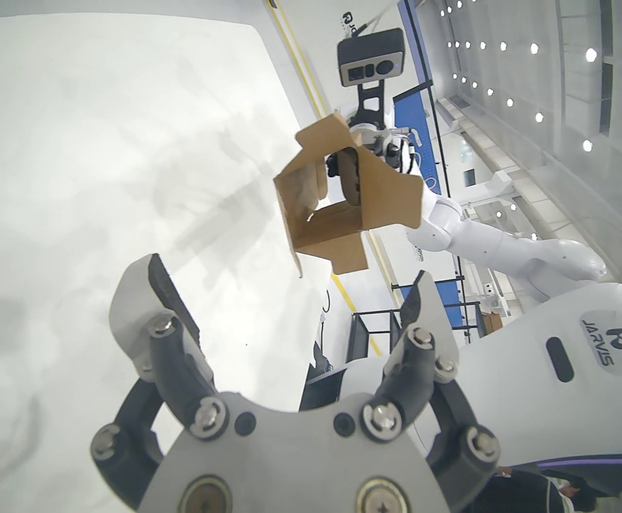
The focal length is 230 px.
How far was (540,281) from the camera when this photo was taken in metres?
0.477

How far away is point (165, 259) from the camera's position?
248 millimetres

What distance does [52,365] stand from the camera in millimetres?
152

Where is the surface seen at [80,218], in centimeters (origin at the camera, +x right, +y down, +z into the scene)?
(-18.2, -3.6, 18.5)

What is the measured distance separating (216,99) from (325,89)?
2.779 metres

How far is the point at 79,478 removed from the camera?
0.482 feet

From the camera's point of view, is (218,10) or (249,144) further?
(218,10)

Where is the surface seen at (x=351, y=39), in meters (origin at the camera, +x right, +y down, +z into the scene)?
(0.055, -0.225, 0.224)

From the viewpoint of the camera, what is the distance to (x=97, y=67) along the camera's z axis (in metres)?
0.211

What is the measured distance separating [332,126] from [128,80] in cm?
24.3

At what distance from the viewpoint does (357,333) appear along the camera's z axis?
7.574ft

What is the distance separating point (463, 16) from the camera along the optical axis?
4.391m

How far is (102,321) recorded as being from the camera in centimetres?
18.6

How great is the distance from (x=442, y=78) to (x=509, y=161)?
2.533 metres

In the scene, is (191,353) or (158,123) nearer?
(191,353)

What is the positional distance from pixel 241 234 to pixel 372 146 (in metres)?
0.218

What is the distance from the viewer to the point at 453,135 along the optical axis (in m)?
5.132

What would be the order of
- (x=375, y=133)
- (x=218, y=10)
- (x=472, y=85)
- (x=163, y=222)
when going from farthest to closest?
(x=472, y=85) → (x=218, y=10) → (x=375, y=133) → (x=163, y=222)

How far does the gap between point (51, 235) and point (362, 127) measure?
339 millimetres

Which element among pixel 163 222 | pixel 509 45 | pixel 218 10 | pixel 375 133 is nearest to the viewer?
pixel 163 222

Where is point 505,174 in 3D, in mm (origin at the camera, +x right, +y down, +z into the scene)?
(4163, -1722, 4415)

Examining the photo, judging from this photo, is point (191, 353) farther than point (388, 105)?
No

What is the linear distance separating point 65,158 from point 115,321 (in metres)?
0.204
